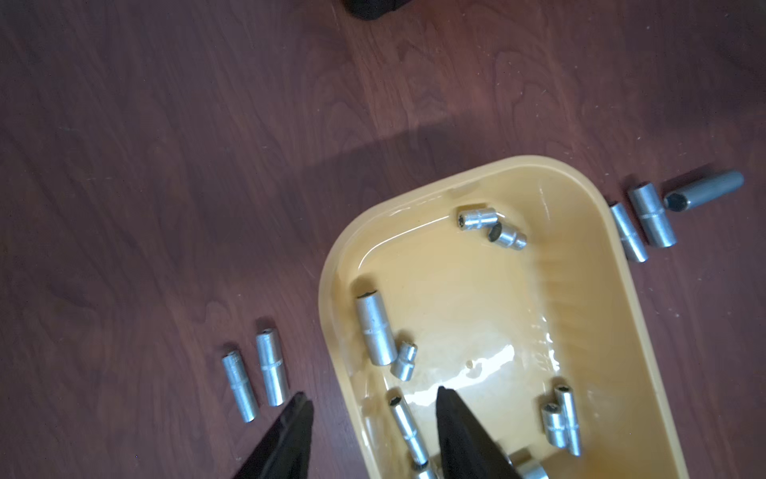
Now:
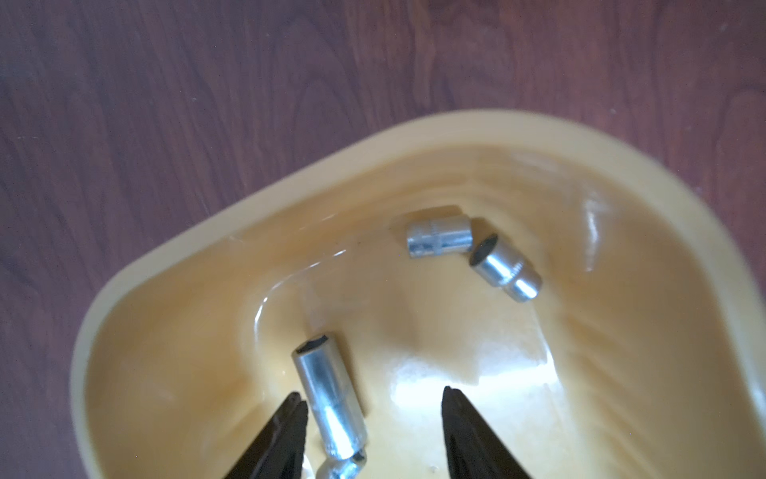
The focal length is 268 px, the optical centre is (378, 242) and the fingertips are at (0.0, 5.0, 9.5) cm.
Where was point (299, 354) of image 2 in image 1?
[360, 298]
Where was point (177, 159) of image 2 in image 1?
[250, 188]
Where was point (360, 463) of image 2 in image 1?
[412, 362]
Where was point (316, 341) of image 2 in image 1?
[370, 292]
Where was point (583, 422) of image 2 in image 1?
[549, 320]
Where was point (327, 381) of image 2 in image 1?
[378, 314]
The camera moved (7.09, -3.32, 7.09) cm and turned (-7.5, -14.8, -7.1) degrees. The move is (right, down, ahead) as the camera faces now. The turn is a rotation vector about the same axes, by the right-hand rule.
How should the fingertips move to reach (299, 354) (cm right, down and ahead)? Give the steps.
Same point in image 1: (360, 298)
Lens distortion: small
Corrected for the turn = (360, 298) rotated by (7.5, 14.8, 7.1) degrees = (425, 264)
Shift in x = 425 - 299 = 126 px
Pixels from centre = 425 - 378 = 47 px
Depth = (focal length * move right - pixels from centre * move ahead) / shift = (268 * 7.09 - 47 * 7.09) / 126 = (1900.12 - 333.23) / 126 = 1566.89 / 126 = 12.4 cm
Right of the camera ~ -3.7 cm
Down from the camera ~ 4.9 cm
Offset = (right, down, depth) - fingertips = (-3.7, 4.9, 12.4) - (0.0, 5.0, 9.5) = (-3.7, -0.1, 2.9) cm
Would the fingertips close on that exact spot? no
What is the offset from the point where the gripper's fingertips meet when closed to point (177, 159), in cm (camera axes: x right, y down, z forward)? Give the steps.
Same point in image 1: (250, 188)
Lens distortion: small
Corrected for the turn = (250, 188) rotated by (7.5, 14.8, 7.1) degrees = (333, 145)
Shift in x = 333 - 177 = 156 px
Pixels from centre = 333 - 378 = -45 px
Depth = (focal length * move right - pixels from centre * move ahead) / shift = (268 * 7.09 - (-45) * 7.09) / 156 = (1900.12 - (-319.05)) / 156 = 2219.17 / 156 = 14.2 cm
Right of the camera ~ -10.7 cm
Down from the camera ~ -4.1 cm
Offset = (right, down, depth) - fingertips = (-10.7, -4.1, 14.2) - (0.0, 5.0, 9.5) = (-10.7, -9.1, 4.7) cm
Would the fingertips close on that exact spot? no
